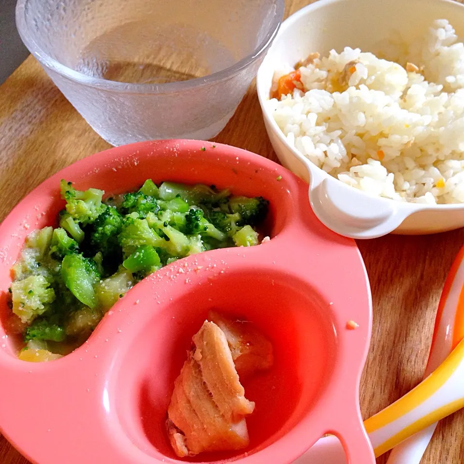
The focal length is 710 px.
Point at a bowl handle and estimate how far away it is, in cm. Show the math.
Position in the image: (353, 208)
Endpoints: (309, 192), (398, 225)
Span in the image = √((398 - 309)² + (225 - 192)²) = 95 px
True span ≈ 3.5 cm
Depth = focal length · true span / span in the image = 710 · 3.5 / 95 = 26.2 cm
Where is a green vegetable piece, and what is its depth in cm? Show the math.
Position in the image: (80, 278)
Endpoints: (71, 254), (93, 308)
Span in the image = √((93 - 71)² + (308 - 254)²) = 58 px
True span ≈ 2.1 cm
Depth = focal length · true span / span in the image = 710 · 2.1 / 58 = 25.7 cm
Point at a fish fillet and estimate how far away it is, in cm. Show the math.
Position in the image: (212, 392)
Endpoints: (197, 454), (230, 321)
Span in the image = √((230 - 197)² + (454 - 321)²) = 137 px
True span ≈ 4.7 cm
Depth = focal length · true span / span in the image = 710 · 4.7 / 137 = 24.4 cm
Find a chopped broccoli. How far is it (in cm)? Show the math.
Position in the image: (117, 252)
Endpoints: (12, 306), (262, 198)
Span in the image = √((262 - 12)² + (306 - 198)²) = 272 px
True span ≈ 10.2 cm
Depth = focal length · true span / span in the image = 710 · 10.2 / 272 = 26.6 cm
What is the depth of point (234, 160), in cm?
27.9
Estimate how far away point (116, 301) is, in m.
0.257
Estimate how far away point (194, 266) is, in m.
0.258
